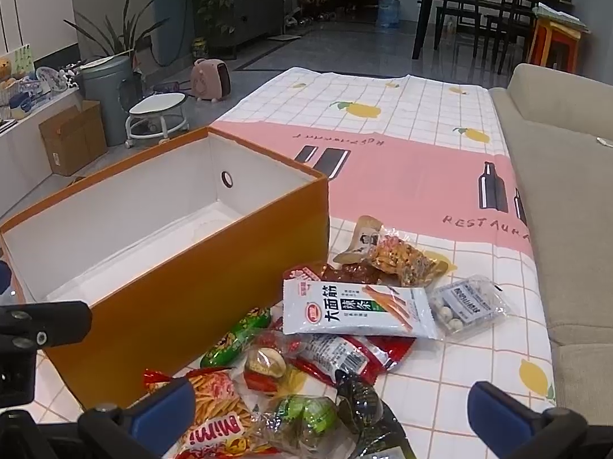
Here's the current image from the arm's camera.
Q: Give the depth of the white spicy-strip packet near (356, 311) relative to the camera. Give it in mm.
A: Close to 381 mm.
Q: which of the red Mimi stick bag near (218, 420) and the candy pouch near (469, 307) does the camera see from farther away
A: The more distant is the candy pouch.
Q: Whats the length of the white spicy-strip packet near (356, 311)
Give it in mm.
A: Around 142 mm long.
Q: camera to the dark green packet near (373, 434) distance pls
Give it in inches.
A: Maybe 12.2 in.
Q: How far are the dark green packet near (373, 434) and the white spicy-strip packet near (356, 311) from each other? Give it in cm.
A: 11.6 cm
